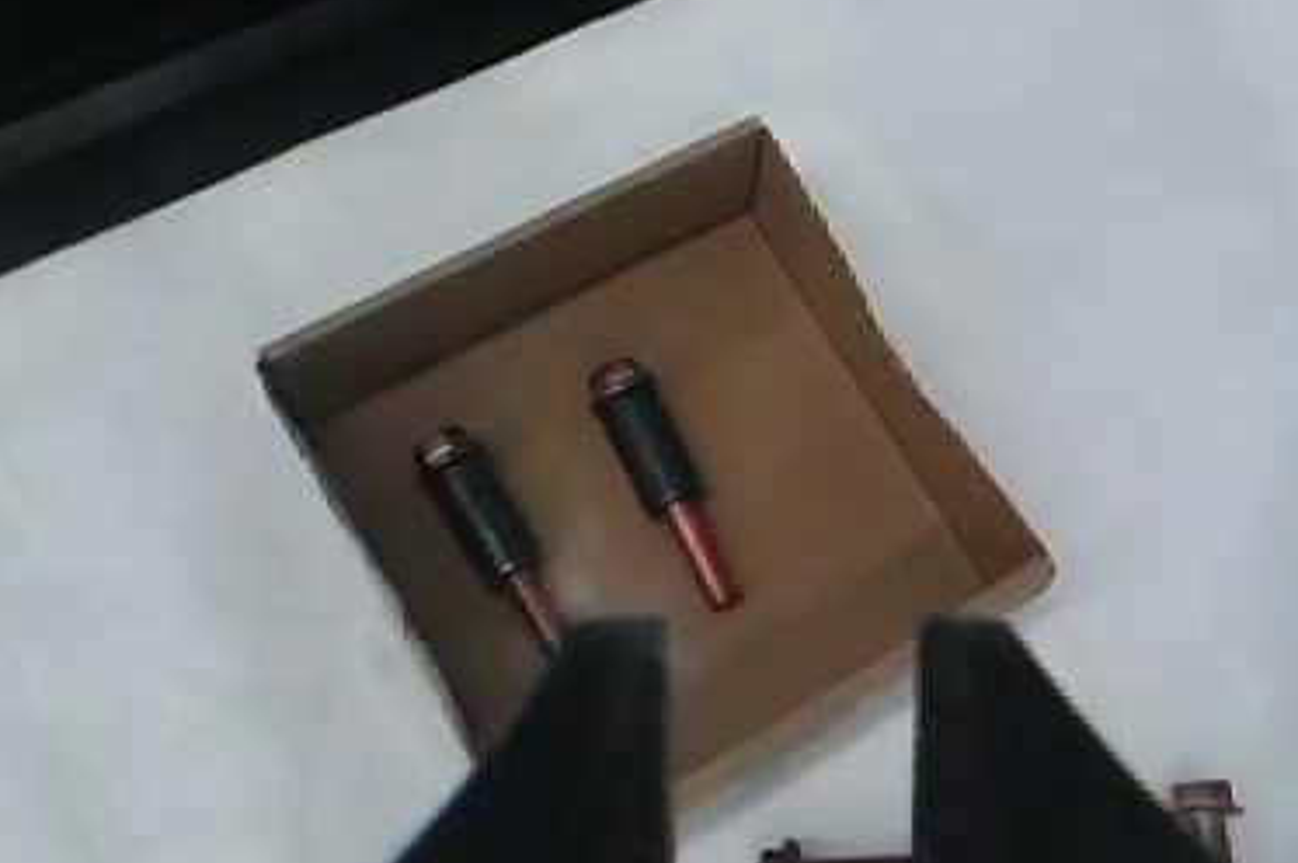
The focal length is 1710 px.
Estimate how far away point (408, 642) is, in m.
0.428
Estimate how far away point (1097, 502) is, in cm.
48.6
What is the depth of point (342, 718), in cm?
43.8
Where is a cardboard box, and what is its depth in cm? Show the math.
Location: (861, 520)
Endpoints: (404, 615), (885, 343)
Apparent size = √((885 − 404)² + (615 − 343)²) = 553 px
Real size ≈ 14.5 cm
Depth = focal length × real size / apparent size = 1710 × 14.5 / 553 = 44.8 cm
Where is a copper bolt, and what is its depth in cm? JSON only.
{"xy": [1216, 805], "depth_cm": 45.0}
